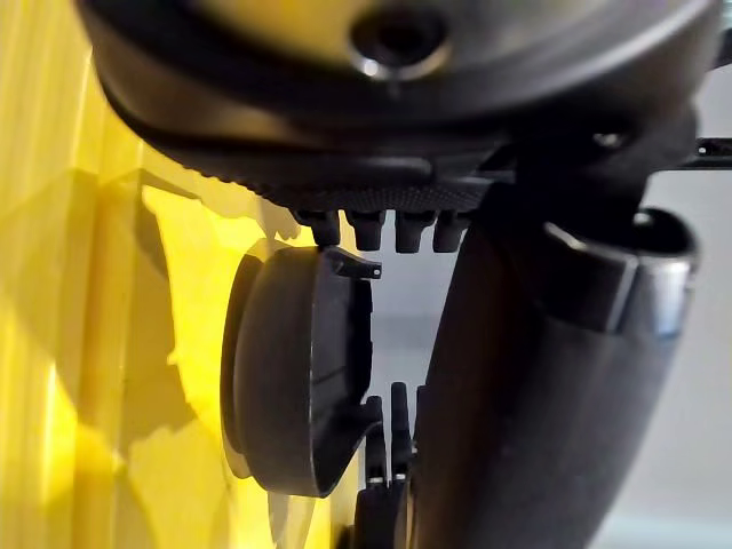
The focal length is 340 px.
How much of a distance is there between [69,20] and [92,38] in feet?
0.263

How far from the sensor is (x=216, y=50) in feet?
0.136

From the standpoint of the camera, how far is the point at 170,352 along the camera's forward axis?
0.433 ft

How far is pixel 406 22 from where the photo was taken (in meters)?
0.038

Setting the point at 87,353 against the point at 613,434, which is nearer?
the point at 613,434

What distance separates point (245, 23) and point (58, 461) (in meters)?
0.117

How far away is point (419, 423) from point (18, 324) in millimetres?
100

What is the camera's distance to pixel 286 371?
0.507 ft

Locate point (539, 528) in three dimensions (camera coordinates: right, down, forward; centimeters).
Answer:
(2.7, 4.1, 5.8)

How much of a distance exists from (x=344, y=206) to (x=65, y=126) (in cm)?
8.4

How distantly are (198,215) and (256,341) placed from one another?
61mm

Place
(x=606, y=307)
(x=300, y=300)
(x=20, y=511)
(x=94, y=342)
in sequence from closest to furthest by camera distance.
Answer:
(x=606, y=307) → (x=20, y=511) → (x=94, y=342) → (x=300, y=300)

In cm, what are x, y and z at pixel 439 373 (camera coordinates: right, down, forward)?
(1.1, 1.6, 6.6)

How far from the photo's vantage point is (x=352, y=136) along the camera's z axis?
48 millimetres

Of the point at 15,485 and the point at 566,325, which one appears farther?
the point at 15,485

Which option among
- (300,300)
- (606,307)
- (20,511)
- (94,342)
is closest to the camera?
(606,307)

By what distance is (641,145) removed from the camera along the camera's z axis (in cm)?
5.1

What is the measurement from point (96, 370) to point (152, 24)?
0.102 metres

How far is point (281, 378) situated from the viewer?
0.155 meters

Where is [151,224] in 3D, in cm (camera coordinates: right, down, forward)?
(-8.2, -2.4, 12.2)

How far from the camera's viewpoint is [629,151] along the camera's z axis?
52mm

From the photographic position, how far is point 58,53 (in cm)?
9.0

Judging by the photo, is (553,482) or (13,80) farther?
(13,80)
